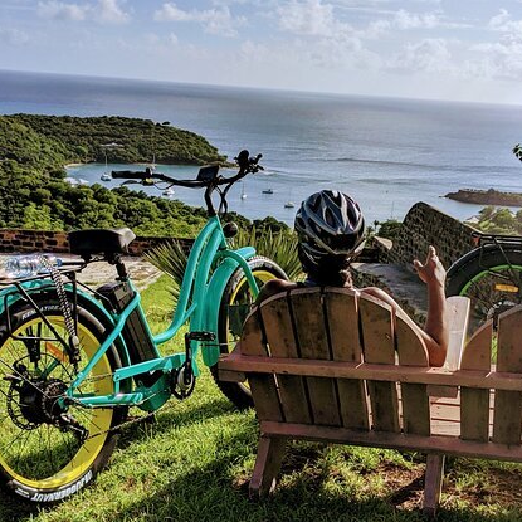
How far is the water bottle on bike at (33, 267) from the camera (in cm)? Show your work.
Edges: (4, 267), (62, 263)
Real size ≈ 23.4 cm
Apparent size = √((62 − 4)² + (267 − 263)²) = 58 px
Focal length ≈ 680 px
Distance = focal length × real size ÷ apparent size = 680 × 23.4 ÷ 58 = 274.3 cm
